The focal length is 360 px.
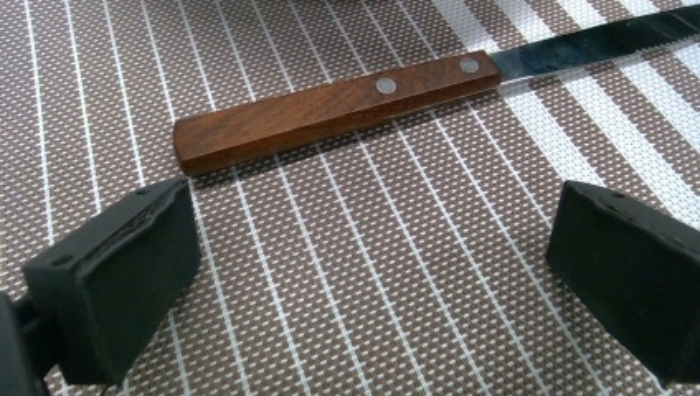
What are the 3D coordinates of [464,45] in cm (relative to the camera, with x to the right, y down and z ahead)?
(4.1, -5.4, 12.7)

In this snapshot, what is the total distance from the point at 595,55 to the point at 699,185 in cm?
5.2

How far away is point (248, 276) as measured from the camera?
9.3 centimetres

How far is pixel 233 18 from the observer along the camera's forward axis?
0.426 ft

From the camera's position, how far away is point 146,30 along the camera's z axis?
127 mm

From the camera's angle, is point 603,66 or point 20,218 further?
point 603,66

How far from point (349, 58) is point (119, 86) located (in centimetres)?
7.6

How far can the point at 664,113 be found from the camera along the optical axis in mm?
116

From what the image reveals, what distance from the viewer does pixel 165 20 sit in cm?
12.9

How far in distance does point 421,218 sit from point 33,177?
11.2 centimetres

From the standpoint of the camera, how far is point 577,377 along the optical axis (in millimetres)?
85

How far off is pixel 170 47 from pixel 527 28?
128mm

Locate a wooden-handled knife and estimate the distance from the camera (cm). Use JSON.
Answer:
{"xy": [347, 103], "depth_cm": 9.7}

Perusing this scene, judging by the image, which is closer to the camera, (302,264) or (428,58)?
(302,264)

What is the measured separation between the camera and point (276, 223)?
0.324 feet

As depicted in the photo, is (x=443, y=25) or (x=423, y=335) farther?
(x=443, y=25)

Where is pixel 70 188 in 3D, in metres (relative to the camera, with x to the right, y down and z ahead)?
(-0.080, -0.003, 0.102)

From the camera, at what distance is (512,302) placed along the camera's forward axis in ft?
0.300
